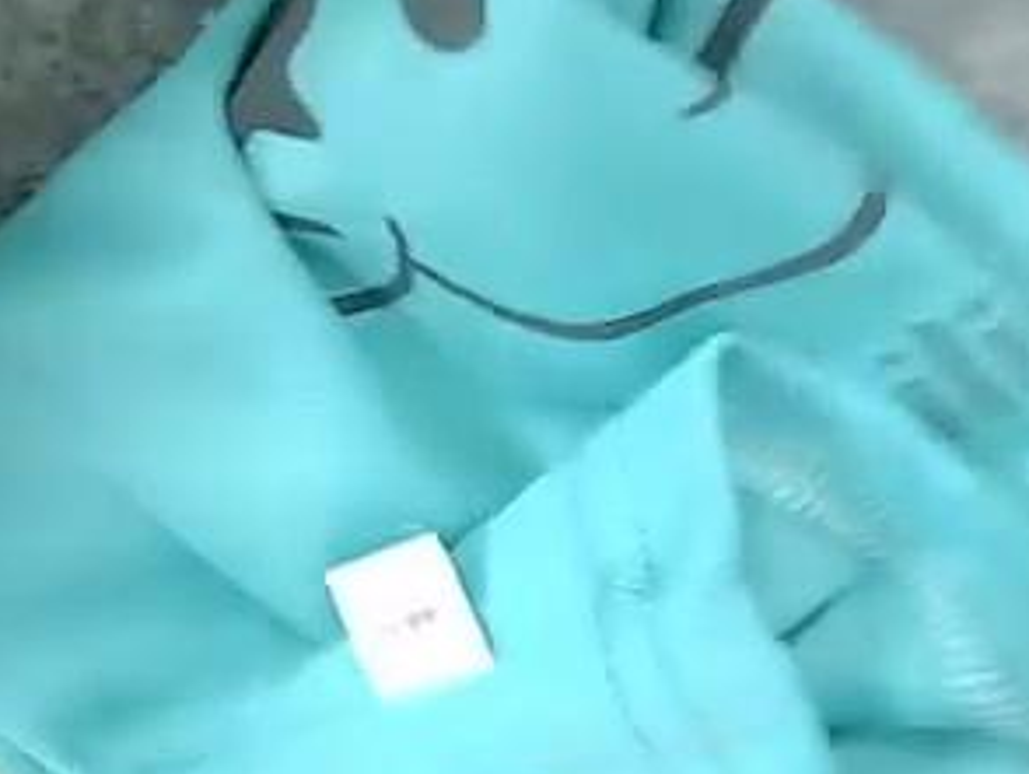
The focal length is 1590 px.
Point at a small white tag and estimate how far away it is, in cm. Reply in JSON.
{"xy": [407, 621], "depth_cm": 21.3}
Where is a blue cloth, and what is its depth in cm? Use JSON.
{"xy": [533, 236], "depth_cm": 20.4}
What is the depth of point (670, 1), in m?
0.199
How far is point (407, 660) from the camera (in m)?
0.214
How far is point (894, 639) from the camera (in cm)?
21.7
